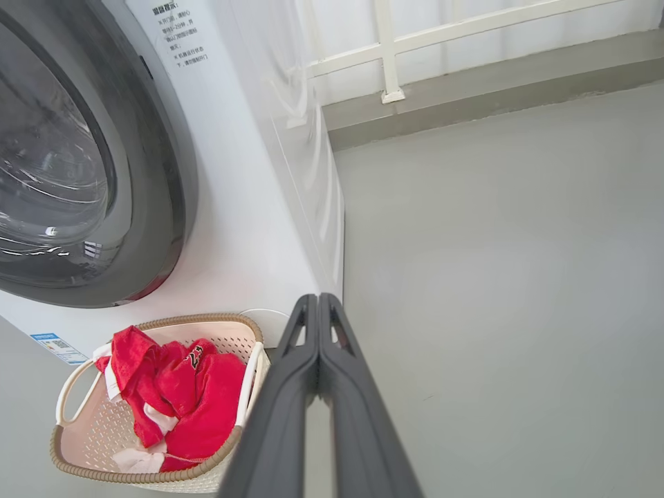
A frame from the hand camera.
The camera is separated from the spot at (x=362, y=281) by 0.69 meters.
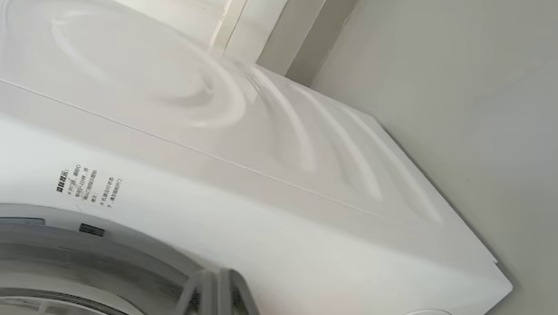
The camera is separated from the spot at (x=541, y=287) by 0.51 meters.
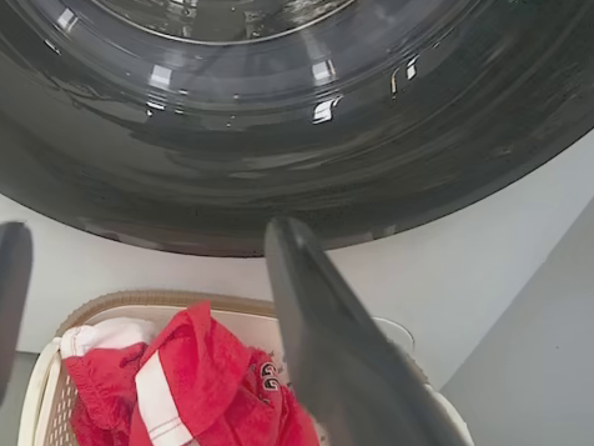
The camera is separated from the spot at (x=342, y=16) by 0.39 meters.
